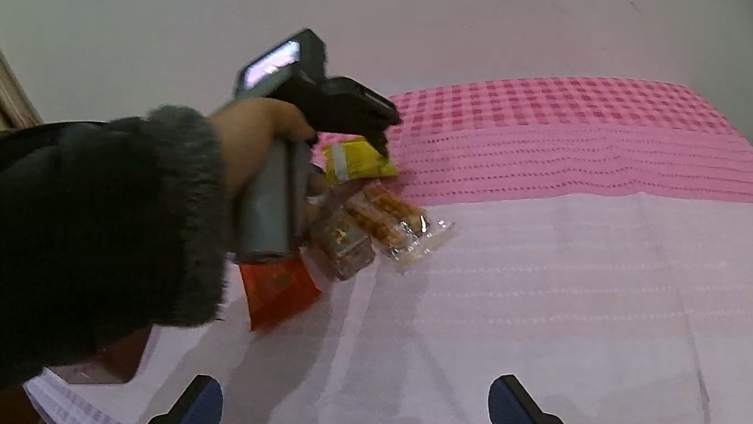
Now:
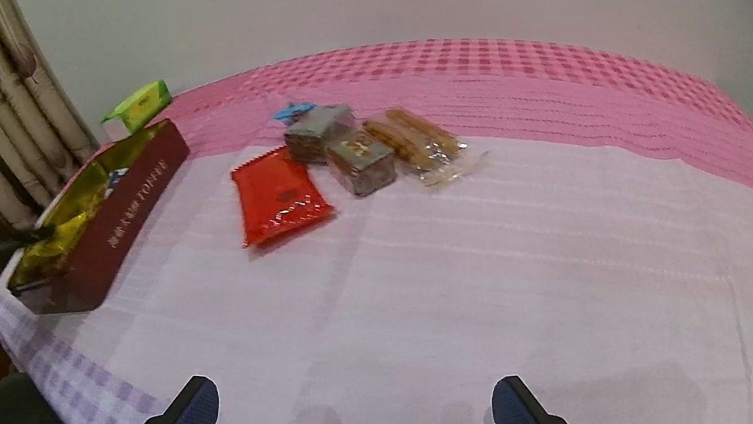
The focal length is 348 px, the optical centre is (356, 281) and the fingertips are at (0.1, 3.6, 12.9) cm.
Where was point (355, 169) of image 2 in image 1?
[336, 257]
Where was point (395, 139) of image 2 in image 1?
[371, 219]
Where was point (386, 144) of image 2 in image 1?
[362, 227]
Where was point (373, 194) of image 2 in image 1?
[355, 276]
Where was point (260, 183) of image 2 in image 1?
[259, 271]
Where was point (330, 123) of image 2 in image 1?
[315, 209]
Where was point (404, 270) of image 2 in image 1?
[381, 346]
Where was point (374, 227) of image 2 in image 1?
[356, 307]
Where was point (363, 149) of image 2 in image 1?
[342, 235]
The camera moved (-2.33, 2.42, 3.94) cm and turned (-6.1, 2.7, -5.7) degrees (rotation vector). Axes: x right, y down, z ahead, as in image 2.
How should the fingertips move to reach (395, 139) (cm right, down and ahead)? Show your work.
In image 1: (371, 219)
Lens distortion: too large to triangulate
Depth ≈ 23.4 cm
Right of the camera ≈ 2.8 cm
Down from the camera ≈ -10.2 cm
From the fingertips = (right, down, depth) − fingertips = (2.8, -10.2, 23.4) − (0.1, 3.6, 12.9) = (2.7, -13.8, 10.5) cm
Would closing now pinch that exact spot? no
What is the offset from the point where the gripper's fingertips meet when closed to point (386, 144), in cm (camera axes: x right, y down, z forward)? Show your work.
In image 1: (362, 227)
Lens distortion: too large to triangulate
Depth ≈ 24.1 cm
Right of the camera ≈ 2.2 cm
Down from the camera ≈ -10.1 cm
From the fingertips = (right, down, depth) − fingertips = (2.2, -10.1, 24.1) − (0.1, 3.6, 12.9) = (2.1, -13.7, 11.2) cm
Would closing now pinch that exact spot? no
